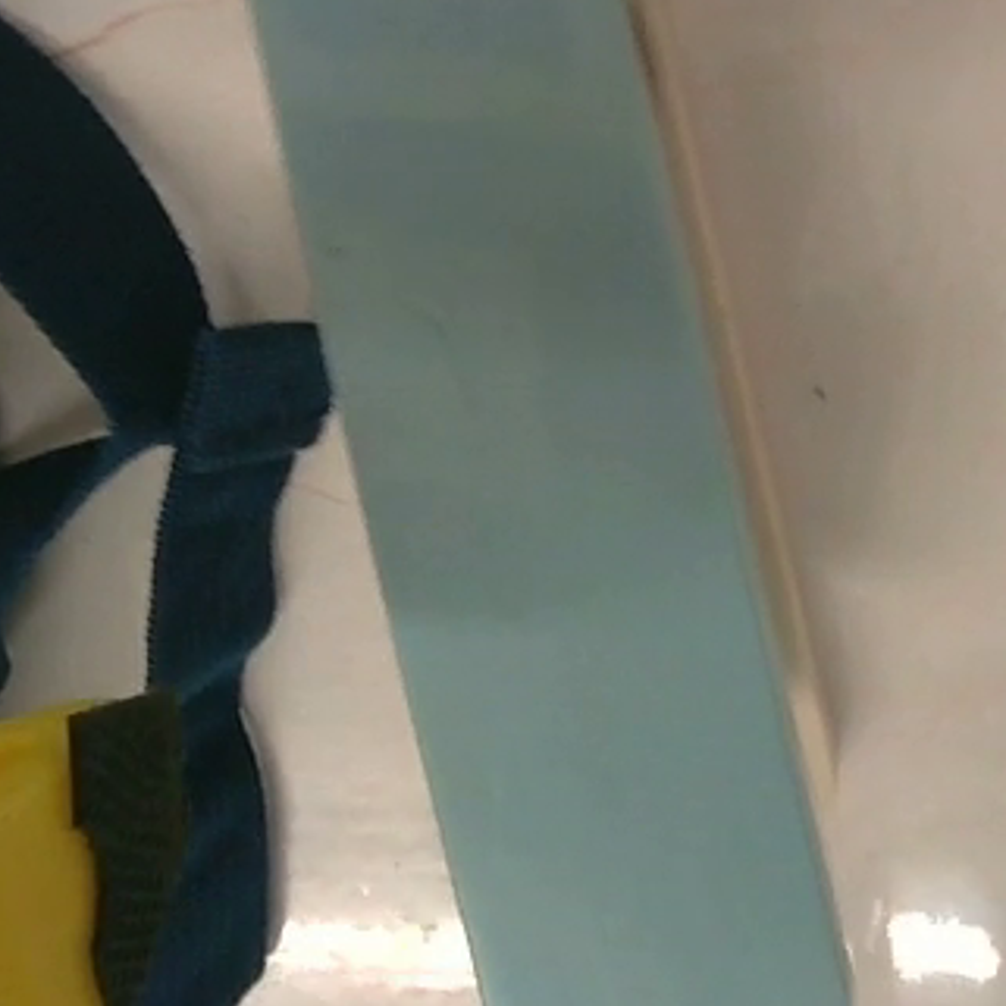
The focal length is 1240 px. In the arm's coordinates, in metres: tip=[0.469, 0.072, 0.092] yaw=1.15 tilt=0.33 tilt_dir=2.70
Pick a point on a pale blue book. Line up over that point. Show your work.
Pale blue book: at (528, 387)
Where the gripper would land: (692, 665)
Error right in the image ≈ -0.015 m
Error up in the image ≈ 0.025 m
Image right, in the arm's axes = (cos(yaw), sin(yaw)) = (cos(1.15), sin(1.15)) = (0.408, 0.913)
Image up, in the arm's axes = (-sin(yaw), cos(yaw)) = (-0.913, 0.408)
Move = error right * image right + error up * image up = -0.015 * (0.408, 0.913) + 0.025 * (-0.913, 0.408) = (-0.029, -0.003) m
Target = tip + move = (0.469, 0.072) + (-0.029, -0.003) = (0.440, 0.069) m
Distance to move = sqrt((-0.029)^2 + (-0.003)^2) = 0.029 m
Lined up already (within 0.02 m)? 0.029 >= 0.02, so no
